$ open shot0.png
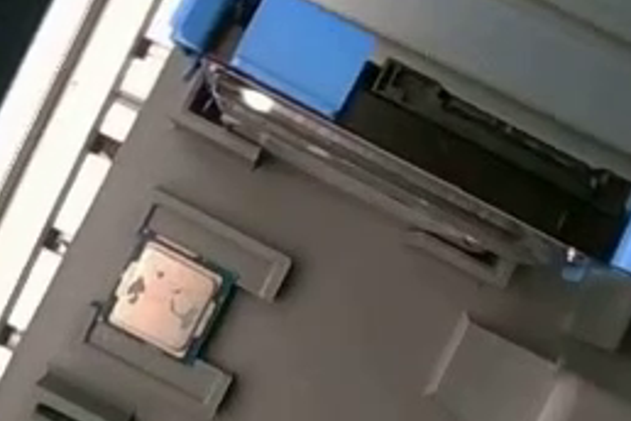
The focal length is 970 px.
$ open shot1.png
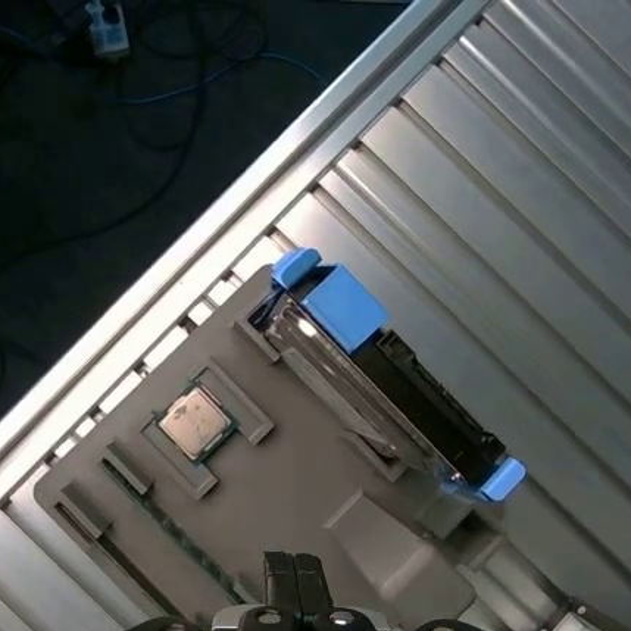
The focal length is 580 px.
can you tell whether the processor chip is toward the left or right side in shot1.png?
left

